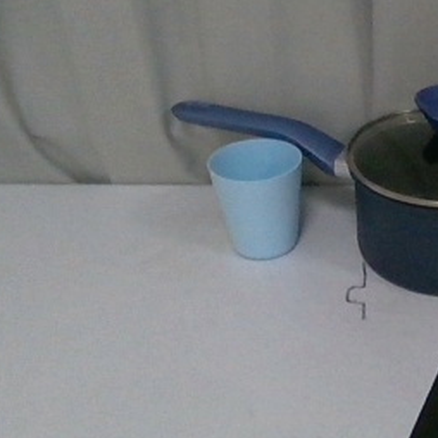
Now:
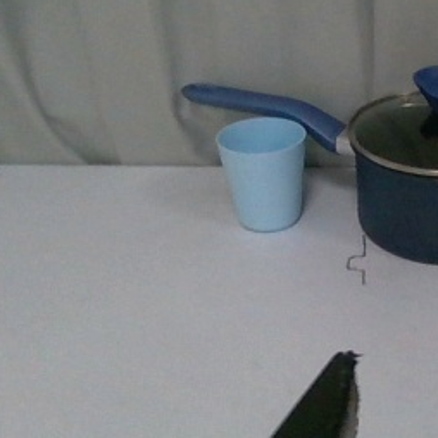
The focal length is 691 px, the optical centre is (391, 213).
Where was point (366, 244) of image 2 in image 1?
[366, 272]
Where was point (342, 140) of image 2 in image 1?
[340, 163]
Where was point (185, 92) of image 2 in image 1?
[175, 111]
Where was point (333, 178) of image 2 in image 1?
[332, 198]
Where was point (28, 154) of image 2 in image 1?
[13, 173]
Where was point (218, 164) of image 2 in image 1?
[211, 185]
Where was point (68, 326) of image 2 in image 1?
[51, 369]
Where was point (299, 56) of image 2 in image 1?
[294, 72]
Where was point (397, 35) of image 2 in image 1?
[397, 51]
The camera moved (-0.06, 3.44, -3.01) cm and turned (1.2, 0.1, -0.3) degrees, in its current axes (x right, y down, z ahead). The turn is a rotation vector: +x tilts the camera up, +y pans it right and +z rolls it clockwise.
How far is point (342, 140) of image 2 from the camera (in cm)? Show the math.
In image 1: (340, 163)
Lens distortion: small
Corrected for the turn = (340, 163) rotated by (-1.2, -0.1, 0.3) degrees = (339, 177)
Parallax in y = 177 - 140 = 37 px
Pixels from centre = 177 - 213 = -36 px
Depth = (focal length * move down - pixels from centre * move ahead) / parallax = (691 * 3.44 - (-36) * (-3.01)) / 37 = (2377.04 - 108.36) / 37 = 2268.68 / 37 = 61.3 cm
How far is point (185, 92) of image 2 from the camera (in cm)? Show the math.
In image 1: (175, 111)
Lens distortion: small
Corrected for the turn = (175, 111) rotated by (-1.2, -0.1, 0.3) degrees = (175, 125)
Parallax in y = 125 - 92 = 33 px
Pixels from centre = 125 - 213 = -88 px
Depth = (focal length * move down - pixels from centre * move ahead) / parallax = (691 * 3.44 - (-88) * (-3.01)) / 33 = (2377.04 - 264.88) / 33 = 2112.16 / 33 = 64.0 cm
